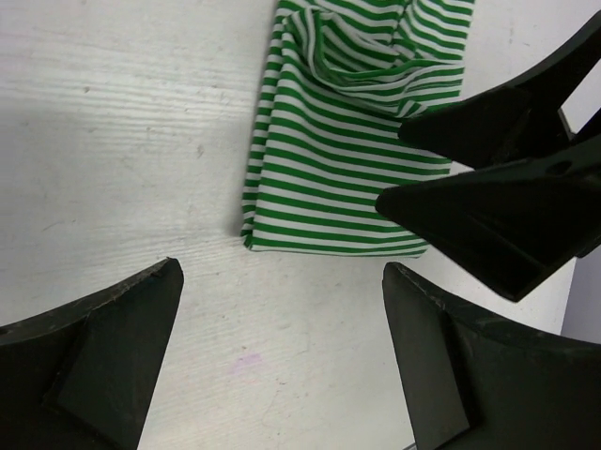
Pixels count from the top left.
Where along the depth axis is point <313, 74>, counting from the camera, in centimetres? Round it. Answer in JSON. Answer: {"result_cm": 24}
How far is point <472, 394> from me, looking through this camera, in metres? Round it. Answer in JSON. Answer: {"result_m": 0.07}
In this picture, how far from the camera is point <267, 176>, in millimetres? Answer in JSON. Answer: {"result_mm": 241}
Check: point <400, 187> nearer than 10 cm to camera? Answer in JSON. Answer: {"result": false}
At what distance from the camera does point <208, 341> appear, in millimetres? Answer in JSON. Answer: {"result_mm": 267}
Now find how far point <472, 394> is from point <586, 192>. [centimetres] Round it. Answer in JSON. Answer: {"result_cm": 11}
